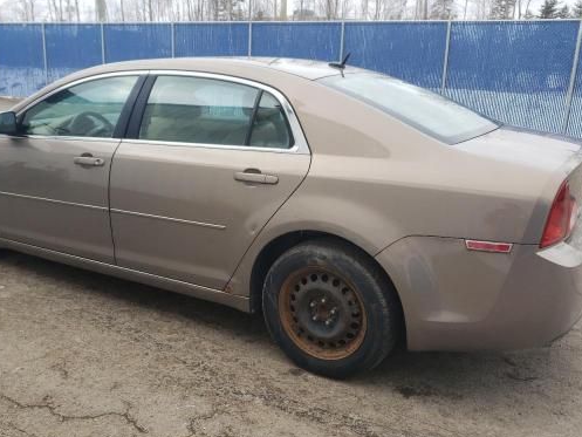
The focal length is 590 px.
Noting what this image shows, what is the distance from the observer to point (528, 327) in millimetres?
2693

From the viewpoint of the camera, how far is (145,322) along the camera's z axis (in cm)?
368

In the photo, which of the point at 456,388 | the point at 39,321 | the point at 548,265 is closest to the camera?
the point at 548,265

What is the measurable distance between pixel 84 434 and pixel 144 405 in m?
0.31

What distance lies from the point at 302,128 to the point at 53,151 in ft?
5.90

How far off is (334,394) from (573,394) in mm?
1203

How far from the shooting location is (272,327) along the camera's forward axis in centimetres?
322

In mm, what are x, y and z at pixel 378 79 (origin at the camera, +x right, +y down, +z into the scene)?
(556, -885, 3792)

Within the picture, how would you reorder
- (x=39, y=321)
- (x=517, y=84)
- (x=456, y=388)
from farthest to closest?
(x=517, y=84) → (x=39, y=321) → (x=456, y=388)

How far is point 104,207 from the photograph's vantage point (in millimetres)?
3644

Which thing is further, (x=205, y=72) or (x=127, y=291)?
(x=127, y=291)

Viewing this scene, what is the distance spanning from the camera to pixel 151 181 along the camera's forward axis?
3442 millimetres

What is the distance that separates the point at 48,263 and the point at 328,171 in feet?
9.06

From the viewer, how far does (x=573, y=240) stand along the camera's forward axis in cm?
283

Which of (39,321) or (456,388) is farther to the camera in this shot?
(39,321)

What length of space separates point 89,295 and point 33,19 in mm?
53395

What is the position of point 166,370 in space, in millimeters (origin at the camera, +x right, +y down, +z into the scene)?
(-655, 803, 3115)

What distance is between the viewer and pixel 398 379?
3128mm

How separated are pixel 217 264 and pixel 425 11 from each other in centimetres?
4177

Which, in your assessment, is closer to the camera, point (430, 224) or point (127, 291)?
point (430, 224)

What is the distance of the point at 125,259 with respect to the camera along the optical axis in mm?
3678

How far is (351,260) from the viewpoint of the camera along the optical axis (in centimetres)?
288

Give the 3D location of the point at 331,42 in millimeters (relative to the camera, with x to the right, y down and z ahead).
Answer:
(936, -4030, 13670)
